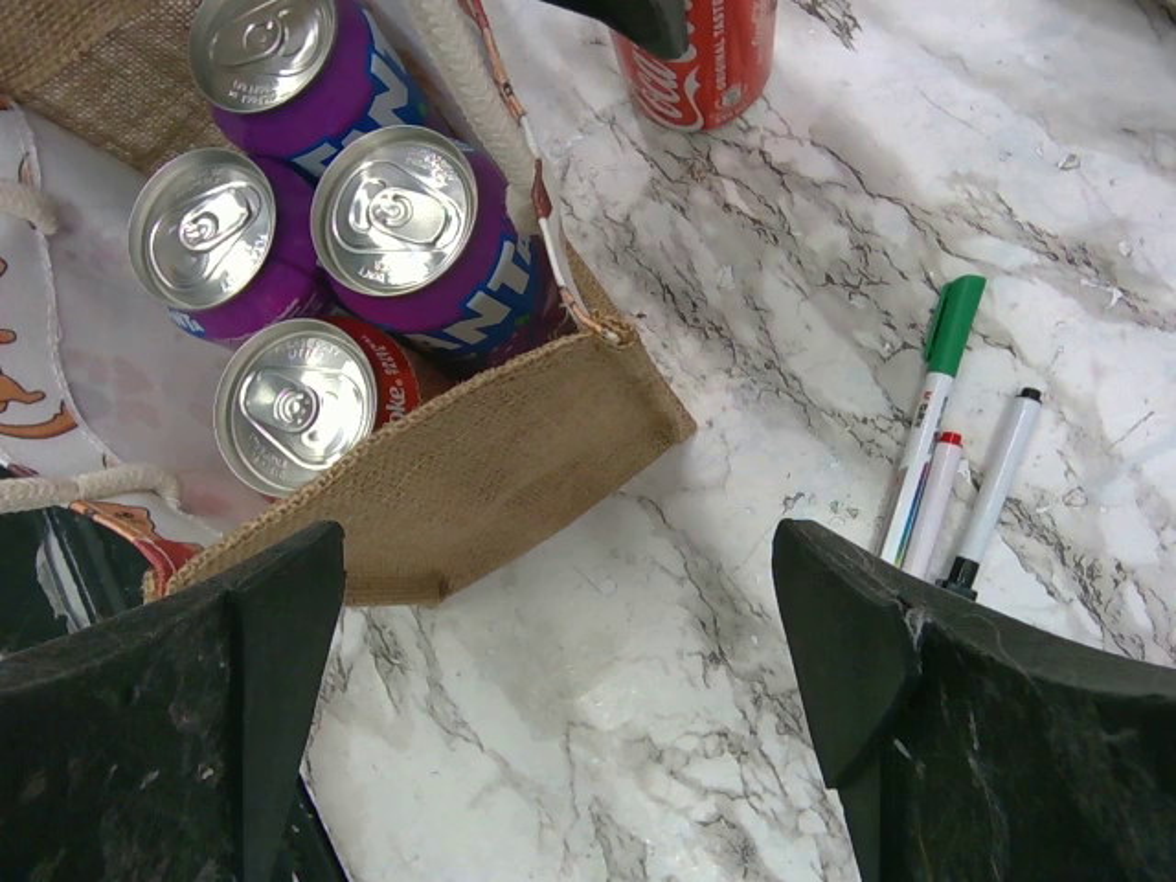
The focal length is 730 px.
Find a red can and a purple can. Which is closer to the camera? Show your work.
Red can: pixel (701, 90), depth ≈ 29.0 cm
Purple can: pixel (223, 248), depth ≈ 22.5 cm
Comparison: 22.5 < 29.0
Closer to the camera: purple can
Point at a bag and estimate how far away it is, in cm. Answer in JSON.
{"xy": [487, 469], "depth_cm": 21.2}
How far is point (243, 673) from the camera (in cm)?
10.2
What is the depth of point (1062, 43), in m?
0.30
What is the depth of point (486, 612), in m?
0.31
